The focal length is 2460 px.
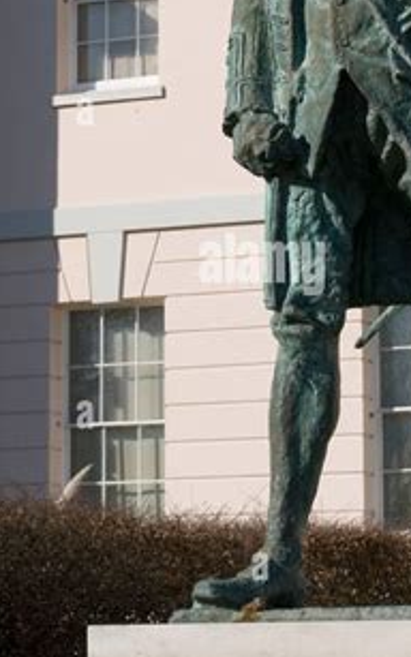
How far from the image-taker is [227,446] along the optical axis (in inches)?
867

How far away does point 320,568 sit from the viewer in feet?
52.5

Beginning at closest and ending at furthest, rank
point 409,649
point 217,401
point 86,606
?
point 409,649, point 86,606, point 217,401

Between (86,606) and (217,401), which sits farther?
(217,401)

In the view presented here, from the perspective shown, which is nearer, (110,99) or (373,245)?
(373,245)

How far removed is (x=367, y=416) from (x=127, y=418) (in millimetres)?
2466

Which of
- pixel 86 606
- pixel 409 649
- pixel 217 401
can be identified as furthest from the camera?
pixel 217 401

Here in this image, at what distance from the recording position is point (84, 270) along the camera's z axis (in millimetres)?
22951

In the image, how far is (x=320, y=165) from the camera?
7.58 m

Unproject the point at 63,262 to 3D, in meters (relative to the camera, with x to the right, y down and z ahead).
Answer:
(-1.33, -0.62, 23.05)

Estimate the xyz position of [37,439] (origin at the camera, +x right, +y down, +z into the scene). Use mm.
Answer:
(-1562, 1035, 22905)

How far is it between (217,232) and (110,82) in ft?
6.34

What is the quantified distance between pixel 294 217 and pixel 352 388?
14064 millimetres

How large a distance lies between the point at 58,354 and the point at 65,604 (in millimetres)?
10016

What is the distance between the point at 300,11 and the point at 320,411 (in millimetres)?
1259

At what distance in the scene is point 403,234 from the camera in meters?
7.74

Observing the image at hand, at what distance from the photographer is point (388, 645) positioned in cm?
676

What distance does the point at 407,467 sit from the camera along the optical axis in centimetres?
2163

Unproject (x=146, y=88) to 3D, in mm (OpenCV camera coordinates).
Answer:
(-547, -2229, 22853)

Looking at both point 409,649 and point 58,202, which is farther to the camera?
point 58,202

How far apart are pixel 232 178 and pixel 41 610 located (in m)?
9.68

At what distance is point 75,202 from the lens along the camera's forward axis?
908 inches

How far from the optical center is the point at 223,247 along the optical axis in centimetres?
2239
